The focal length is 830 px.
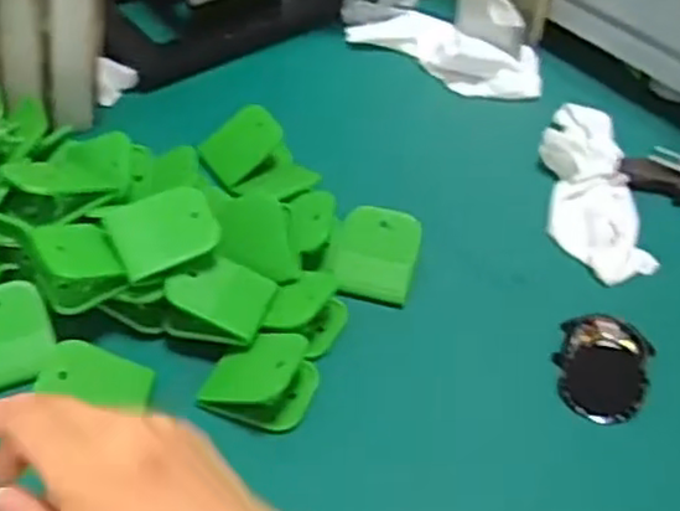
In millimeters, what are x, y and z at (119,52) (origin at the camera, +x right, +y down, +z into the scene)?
(-169, -155, 641)

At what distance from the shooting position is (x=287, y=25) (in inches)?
27.31

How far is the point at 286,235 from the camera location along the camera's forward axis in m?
0.486

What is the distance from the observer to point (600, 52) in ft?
2.208

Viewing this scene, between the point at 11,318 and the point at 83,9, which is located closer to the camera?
the point at 11,318

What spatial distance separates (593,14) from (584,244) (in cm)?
24.0

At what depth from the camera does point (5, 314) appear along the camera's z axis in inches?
18.46

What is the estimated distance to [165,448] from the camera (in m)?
0.330

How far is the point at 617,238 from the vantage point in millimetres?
516

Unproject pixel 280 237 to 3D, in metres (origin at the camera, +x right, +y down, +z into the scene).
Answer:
(-0.035, -0.010, 0.486)

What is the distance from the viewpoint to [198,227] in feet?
1.524

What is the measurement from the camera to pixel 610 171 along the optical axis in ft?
1.803

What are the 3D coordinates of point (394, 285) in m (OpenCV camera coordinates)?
(0.032, 0.018, 0.492)

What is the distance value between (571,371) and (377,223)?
0.470ft

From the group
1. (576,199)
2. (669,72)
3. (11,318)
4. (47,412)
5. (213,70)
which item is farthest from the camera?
(213,70)

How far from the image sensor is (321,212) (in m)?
0.511

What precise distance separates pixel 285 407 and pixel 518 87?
329 mm

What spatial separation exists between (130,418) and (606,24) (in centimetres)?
50.0

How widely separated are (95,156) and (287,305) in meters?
0.164

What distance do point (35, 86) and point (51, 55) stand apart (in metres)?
0.023

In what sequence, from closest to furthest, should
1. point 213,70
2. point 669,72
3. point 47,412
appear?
1. point 47,412
2. point 669,72
3. point 213,70

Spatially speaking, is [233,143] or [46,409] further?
[233,143]
